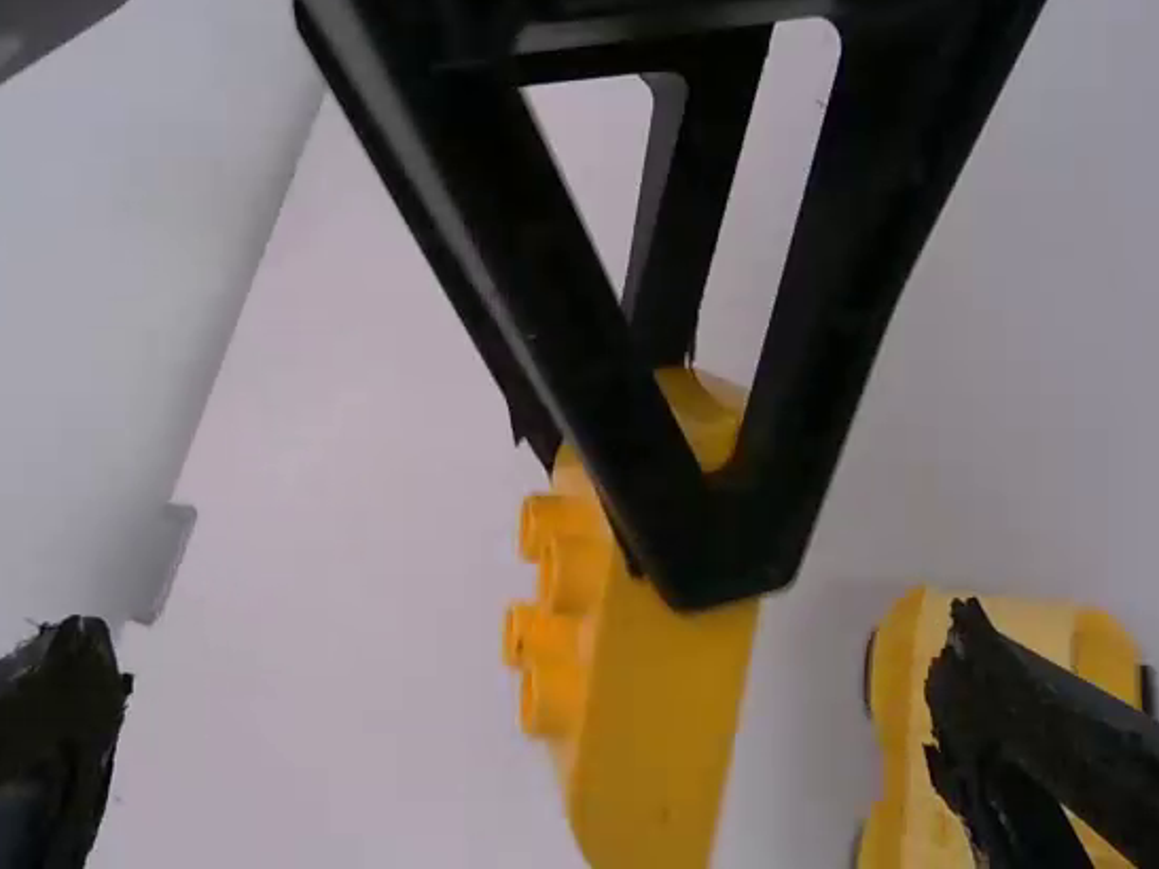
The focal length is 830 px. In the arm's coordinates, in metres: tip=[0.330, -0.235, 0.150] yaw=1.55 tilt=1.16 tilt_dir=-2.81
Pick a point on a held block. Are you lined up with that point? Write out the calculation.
Held block: at (668, 721)
Where the gripper would land if lowered vertically: (562, 681)
Offset right in the picture ~ 0.010 m
Offset up in the picture ~ -0.005 m
Picture right, in the arm's axes = (cos(yaw), sin(yaw)) = (cos(1.55), sin(1.55)) = (0.021, 1.000)
Picture up, in the arm's axes = (-sin(yaw), cos(yaw)) = (-1.000, 0.021)
Move = offset right * picture right + offset up * picture up = 0.010 * (0.021, 1.000) + (-0.005) * (-1.000, 0.021) = (0.005, 0.010) m
Goal = tip + move = (0.330, -0.235) + (0.005, 0.010) = (0.335, -0.225) m
Length of the move = sqrt(0.005**2 + 0.010**2) = 0.011 m
Lined up (within 0.02 m)? 0.011 < 0.02, so yes
